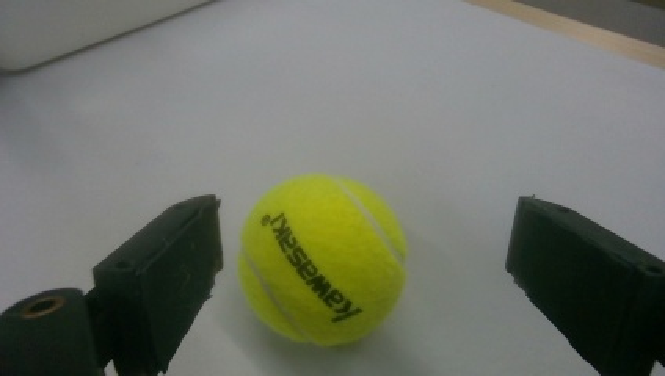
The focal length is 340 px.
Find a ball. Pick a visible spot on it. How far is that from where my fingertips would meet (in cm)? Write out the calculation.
Where the fingertips would meet: at (358, 207), depth: about 11.2 cm
Ball: at (323, 259), depth: about 10.9 cm
Ahead = object depth - fingertip depth = 10.9 - 11.2 = -0.3 cm
Right of the fingertips: about -1.1 cm
Down from the fingertips: about 1.6 cm
Distance = sqrt(ahead^2 + right^2 + down^2) = sqrt((-0.3)^2 + (-1.1)^2 + 1.6^2) = 2.0 cm
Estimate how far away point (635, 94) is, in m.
0.273
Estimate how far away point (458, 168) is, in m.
0.222
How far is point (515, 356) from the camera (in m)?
0.154
